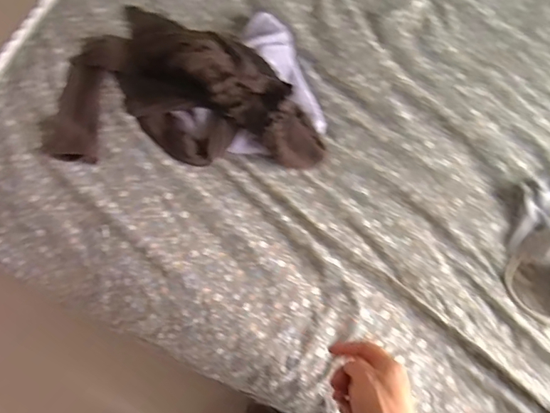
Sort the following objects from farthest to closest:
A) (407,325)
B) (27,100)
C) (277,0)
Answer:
(277,0)
(27,100)
(407,325)

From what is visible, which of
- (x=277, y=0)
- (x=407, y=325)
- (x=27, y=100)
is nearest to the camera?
(x=407, y=325)

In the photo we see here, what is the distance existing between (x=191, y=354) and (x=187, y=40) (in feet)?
1.868

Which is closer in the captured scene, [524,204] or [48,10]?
[524,204]

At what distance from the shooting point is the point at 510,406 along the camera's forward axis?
71.7 cm

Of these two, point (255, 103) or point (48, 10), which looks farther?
point (48, 10)

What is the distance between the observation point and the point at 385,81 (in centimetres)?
89.7

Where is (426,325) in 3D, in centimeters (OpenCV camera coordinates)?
(24.8, 19.9, 76.3)

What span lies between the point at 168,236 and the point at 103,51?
15.48 inches

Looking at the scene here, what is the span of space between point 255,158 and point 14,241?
1.585ft

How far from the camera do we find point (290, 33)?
36.57 inches

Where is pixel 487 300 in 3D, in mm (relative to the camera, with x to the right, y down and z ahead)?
(350, 160, 781)

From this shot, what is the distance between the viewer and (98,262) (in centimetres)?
78.4

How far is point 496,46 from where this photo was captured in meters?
0.954

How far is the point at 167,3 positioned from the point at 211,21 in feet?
0.338

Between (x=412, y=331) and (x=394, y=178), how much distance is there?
268 millimetres

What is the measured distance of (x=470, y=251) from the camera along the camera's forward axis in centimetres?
81.5

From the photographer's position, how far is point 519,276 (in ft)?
2.659

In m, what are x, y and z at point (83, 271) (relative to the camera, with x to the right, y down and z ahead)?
(-0.362, 0.123, 0.821)

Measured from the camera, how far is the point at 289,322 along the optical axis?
738mm

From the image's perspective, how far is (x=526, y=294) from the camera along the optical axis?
80.0 cm

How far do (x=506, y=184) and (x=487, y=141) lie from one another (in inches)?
3.31
